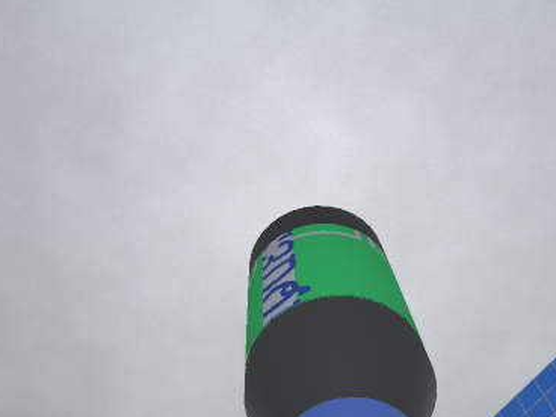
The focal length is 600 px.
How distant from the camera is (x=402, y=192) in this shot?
0.650ft

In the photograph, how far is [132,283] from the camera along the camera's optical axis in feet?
0.682

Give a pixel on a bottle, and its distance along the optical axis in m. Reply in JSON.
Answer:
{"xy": [337, 381], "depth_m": 0.126}

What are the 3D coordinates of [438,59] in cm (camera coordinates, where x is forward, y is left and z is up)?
(18.3, -4.7, 4.3)

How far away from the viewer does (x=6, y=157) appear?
0.624ft

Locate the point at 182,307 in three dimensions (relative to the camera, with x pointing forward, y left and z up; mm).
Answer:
(212, 34, -36)

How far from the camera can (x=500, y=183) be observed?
0.198 metres

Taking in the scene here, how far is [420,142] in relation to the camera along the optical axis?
0.630ft

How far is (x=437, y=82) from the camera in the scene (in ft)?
0.608

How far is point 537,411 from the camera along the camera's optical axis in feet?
1.261

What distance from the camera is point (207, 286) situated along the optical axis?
0.686 feet
